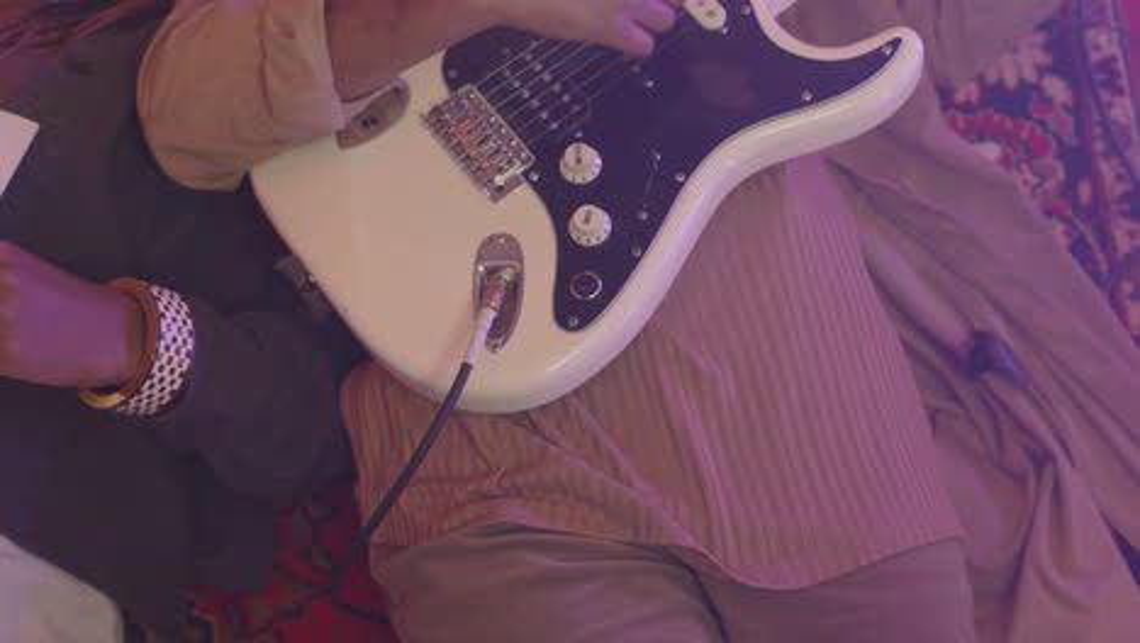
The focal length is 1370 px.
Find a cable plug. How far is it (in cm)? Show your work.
Location: (490, 308)
Opposite edges: (468, 361), (507, 269)
Size in pixels = sqrt((507 - 468)^2 + (361 - 269)^2) = 100 px
Actual size ≈ 6.4 cm
Depth = focal length * actual size / size in pixels = 1370 * 6.4 / 100 = 87.7 cm
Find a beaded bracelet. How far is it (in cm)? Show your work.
Location: (154, 354)
Opposite edges: (135, 415), (171, 291)
Size in pixels = sqrt((171 - 135)^2 + (415 - 291)^2) = 129 px
Actual size ≈ 7.9 cm
Depth = focal length * actual size / size in pixels = 1370 * 7.9 / 129 = 83.9 cm
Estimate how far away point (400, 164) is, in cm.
93.4
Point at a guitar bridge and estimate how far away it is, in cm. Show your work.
Location: (481, 142)
Opposite edges: (444, 101), (517, 186)
Size in pixels = sqrt((517 - 444)^2 + (186 - 101)^2) = 112 px
Actual size ≈ 7.7 cm
Depth = focal length * actual size / size in pixels = 1370 * 7.7 / 112 = 94.2 cm
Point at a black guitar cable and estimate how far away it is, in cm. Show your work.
Location: (432, 434)
Opposite edges: (332, 602), (515, 271)
Size in pixels = sqrt((515 - 332)^2 + (602 - 271)^2) = 378 px
Actual size ≈ 24.2 cm
Depth = focal length * actual size / size in pixels = 1370 * 24.2 / 378 = 87.7 cm
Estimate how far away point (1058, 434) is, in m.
1.05
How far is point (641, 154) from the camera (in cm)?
92.2
